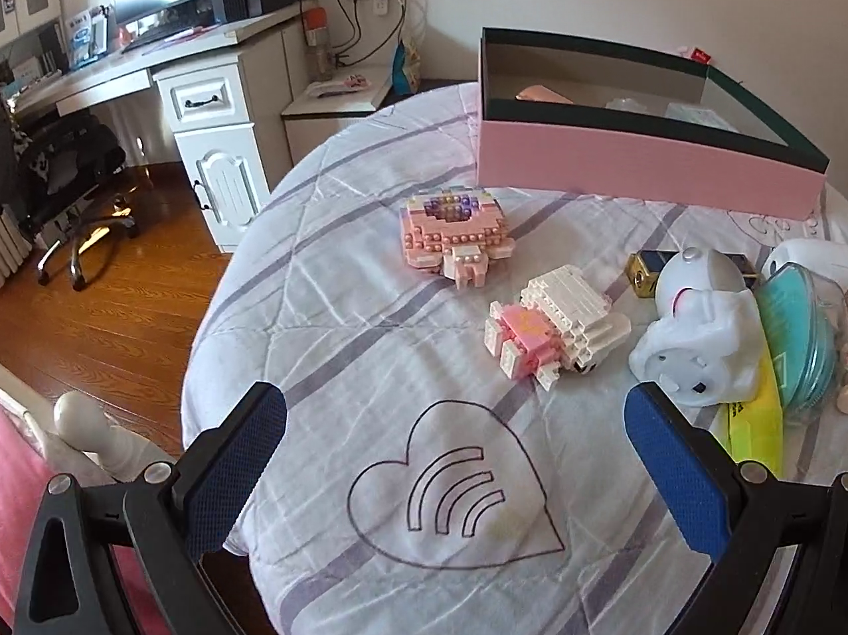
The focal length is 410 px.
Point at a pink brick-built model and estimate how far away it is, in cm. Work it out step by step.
Location: (454, 237)
Endpoints: (402, 237), (511, 237)
Span in the image = 511 − 402 = 109 px
True span ≈ 5.1 cm
Depth = focal length × true span / span in the image = 410 × 5.1 / 109 = 19.2 cm
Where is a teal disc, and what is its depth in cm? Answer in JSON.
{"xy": [797, 342], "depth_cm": 11.9}
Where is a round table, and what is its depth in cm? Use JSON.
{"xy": [328, 282], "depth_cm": 18.5}
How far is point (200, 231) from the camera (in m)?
1.364
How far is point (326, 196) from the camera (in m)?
0.240
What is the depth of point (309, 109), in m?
1.082
